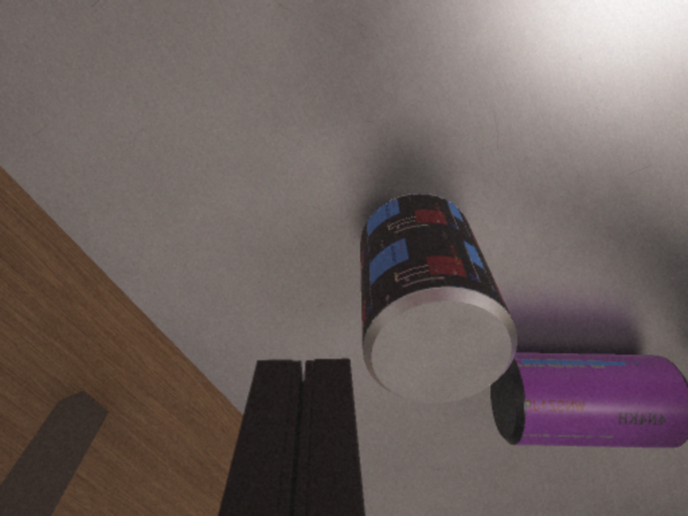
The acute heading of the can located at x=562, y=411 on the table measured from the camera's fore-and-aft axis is 89°.
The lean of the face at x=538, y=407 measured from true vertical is 52°.
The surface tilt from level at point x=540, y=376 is 74°.
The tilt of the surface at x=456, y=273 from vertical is 0°.
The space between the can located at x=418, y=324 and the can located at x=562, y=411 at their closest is 0.075 m.
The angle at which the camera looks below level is 58°.
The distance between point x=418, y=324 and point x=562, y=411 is 0.170 m.
